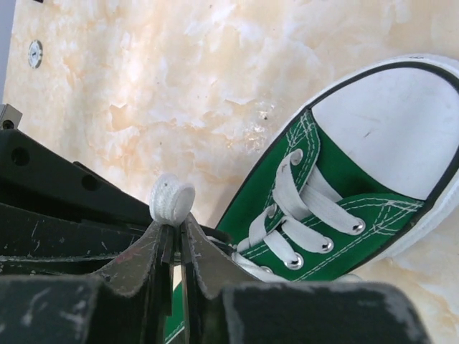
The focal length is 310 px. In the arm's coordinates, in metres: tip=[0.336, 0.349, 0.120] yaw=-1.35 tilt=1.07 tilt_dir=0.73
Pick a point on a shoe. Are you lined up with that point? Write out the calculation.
Shoe: pixel (366, 171)
Spot straight below the gripper: (247, 206)
Gap right in the image ≈ 0.071 m
Gap up in the image ≈ 0.022 m
Image right, in the arm's axes = (cos(yaw), sin(yaw)) = (cos(-1.35), sin(-1.35)) = (0.219, -0.976)
Image up, in the arm's axes = (-sin(yaw), cos(yaw)) = (0.976, 0.219)
Move = gap right · image right + gap up · image up = 0.071 · (0.219, -0.976) + 0.022 · (0.976, 0.219) = (0.037, -0.064) m
New position = tip + move = (0.336, 0.349) + (0.037, -0.064) = (0.373, 0.285) m
Distance to move = √(0.037² + (-0.064)²) = 0.074 m
Lined up (within 0.02 m)? 0.074 ≥ 0.02, so no
